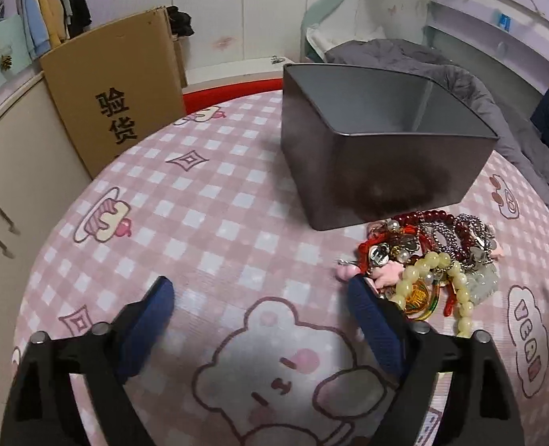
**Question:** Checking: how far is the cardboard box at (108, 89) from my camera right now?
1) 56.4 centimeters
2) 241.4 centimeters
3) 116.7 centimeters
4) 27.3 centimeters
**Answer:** 1

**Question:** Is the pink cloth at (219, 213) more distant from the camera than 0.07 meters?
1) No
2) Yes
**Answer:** 2

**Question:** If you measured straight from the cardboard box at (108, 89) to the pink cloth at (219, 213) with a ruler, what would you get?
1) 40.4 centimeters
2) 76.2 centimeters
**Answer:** 2

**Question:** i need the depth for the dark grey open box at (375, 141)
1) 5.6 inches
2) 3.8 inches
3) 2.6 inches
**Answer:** 2

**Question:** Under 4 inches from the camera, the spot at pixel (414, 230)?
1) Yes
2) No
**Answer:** 2

